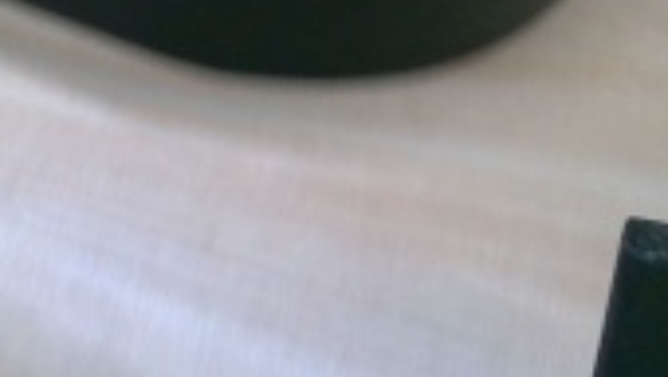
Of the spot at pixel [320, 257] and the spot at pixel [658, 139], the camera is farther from the spot at pixel [658, 139].
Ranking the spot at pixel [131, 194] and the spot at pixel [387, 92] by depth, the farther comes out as the spot at pixel [387, 92].
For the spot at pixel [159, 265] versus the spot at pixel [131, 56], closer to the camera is the spot at pixel [159, 265].
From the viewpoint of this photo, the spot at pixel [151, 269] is 0.143 m away.
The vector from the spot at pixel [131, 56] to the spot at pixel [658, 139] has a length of 0.104 m.
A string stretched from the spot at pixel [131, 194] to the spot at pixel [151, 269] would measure 0.016 m.
